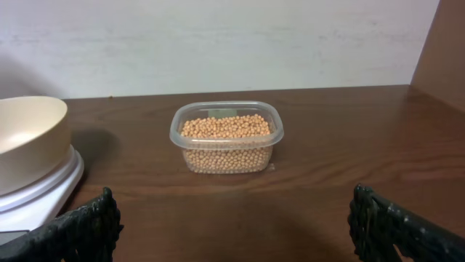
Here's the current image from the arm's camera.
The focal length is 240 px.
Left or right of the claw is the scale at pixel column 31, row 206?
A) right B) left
B
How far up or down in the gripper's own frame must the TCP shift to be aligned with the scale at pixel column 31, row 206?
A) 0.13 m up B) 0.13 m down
B
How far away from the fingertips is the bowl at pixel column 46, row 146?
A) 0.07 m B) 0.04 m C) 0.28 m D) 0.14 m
C
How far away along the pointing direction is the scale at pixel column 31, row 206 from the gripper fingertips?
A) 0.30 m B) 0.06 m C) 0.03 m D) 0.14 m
D
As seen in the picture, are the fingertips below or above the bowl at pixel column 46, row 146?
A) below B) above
A
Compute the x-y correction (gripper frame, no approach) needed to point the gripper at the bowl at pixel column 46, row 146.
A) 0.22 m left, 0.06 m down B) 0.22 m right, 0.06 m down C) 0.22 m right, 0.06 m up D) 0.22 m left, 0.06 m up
A
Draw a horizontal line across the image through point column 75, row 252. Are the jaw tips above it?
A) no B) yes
B
